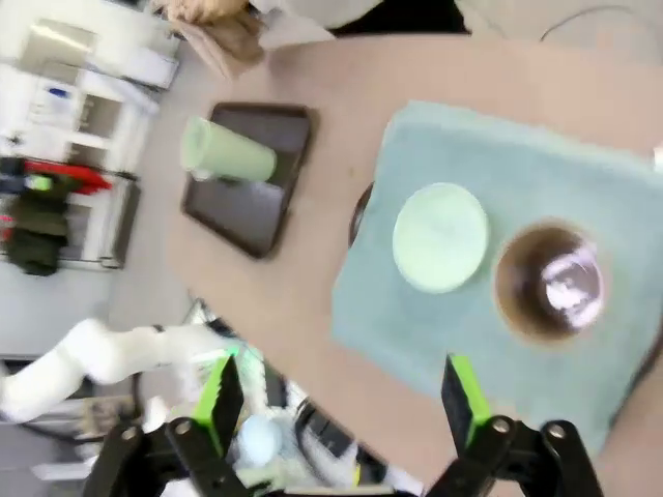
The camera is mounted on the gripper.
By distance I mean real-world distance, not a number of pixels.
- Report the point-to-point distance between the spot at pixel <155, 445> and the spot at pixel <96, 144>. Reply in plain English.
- Straight line: 410.4 centimetres.
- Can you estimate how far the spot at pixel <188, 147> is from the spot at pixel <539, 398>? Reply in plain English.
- Straight line: 63.3 centimetres.
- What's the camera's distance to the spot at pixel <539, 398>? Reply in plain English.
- The spot at pixel <539, 398> sits about 35.0 centimetres away.
